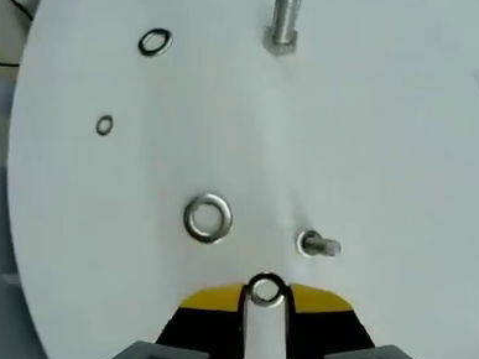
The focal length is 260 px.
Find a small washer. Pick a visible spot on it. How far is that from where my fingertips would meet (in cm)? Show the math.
Where the fingertips would meet: pixel (263, 291), depth ≈ 12.5 cm
Small washer: pixel (212, 199), depth ≈ 19.0 cm
Forward = object depth - fingertip depth = 19.0 - 12.5 = 6.5 cm
Right of the fingertips ≈ -3.6 cm
Down from the fingertips ≈ -4.1 cm
Straight-line distance = √(forward² + right² + down²) = √(6.5² + (-3.6)² + (-4.1)²) = 8.5 cm
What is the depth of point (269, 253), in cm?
18.3
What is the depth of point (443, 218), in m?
0.194
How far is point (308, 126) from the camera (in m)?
0.205
